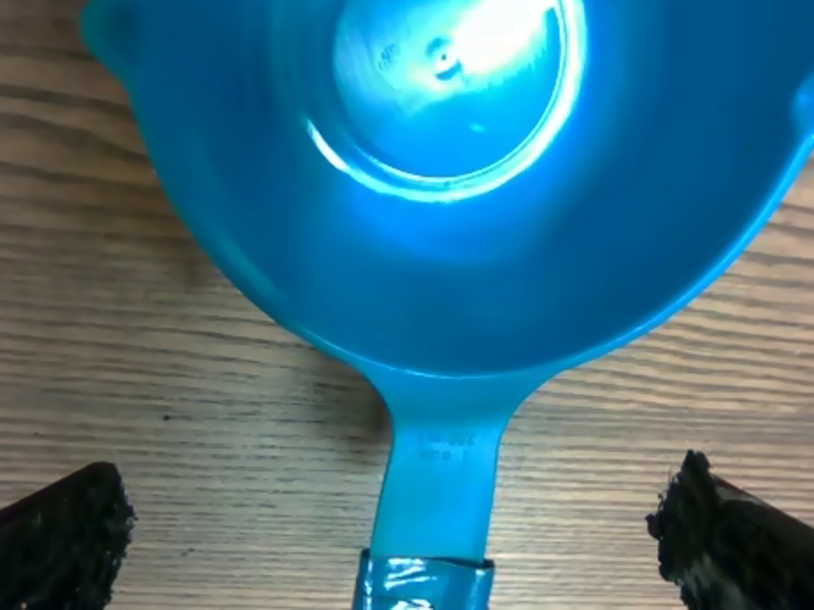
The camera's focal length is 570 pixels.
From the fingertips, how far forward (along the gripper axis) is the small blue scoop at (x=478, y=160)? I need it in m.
roughly 0.047 m
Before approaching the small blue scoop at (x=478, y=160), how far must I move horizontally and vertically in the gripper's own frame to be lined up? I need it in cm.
right 1.5 cm and up 4.6 cm
